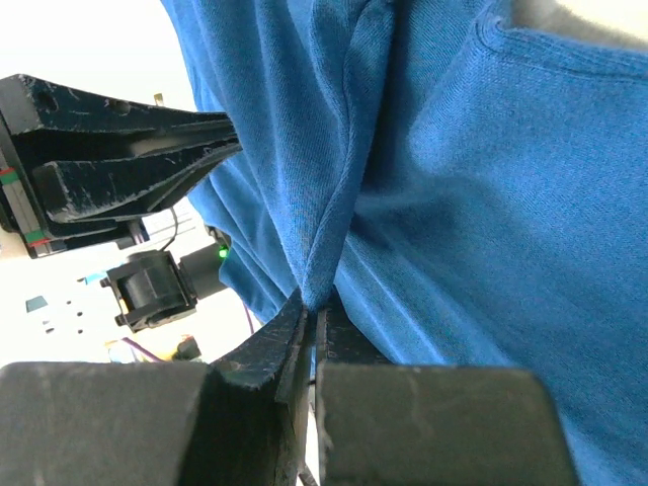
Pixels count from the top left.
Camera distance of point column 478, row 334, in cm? 11.6 centimetres
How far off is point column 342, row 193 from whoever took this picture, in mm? 111 millimetres
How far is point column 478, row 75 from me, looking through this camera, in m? 0.074 metres
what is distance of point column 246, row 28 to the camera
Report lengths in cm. 13.3 centimetres
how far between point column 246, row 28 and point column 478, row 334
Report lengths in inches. 4.9 inches
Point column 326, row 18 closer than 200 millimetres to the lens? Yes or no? yes
